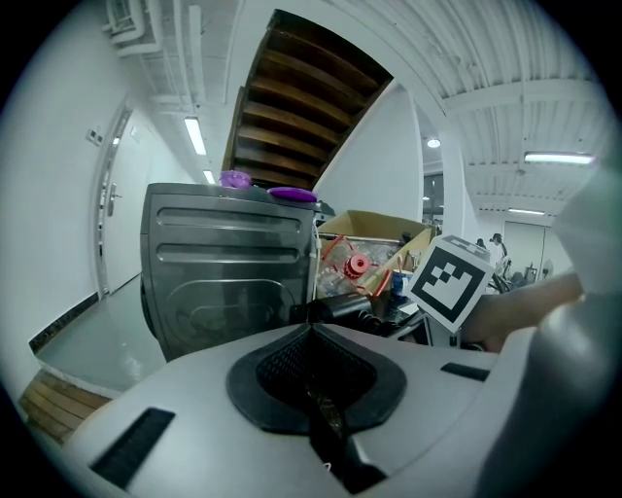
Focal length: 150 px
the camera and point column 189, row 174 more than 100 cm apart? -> Yes.
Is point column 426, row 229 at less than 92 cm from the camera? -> Yes.
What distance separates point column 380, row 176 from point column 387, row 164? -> 13.0 cm.
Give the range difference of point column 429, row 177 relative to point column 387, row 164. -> 195.5 cm.
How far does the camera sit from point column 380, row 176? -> 126.6 cm.
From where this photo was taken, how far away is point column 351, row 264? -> 44.1 cm.
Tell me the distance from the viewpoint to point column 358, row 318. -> 23.0 cm.
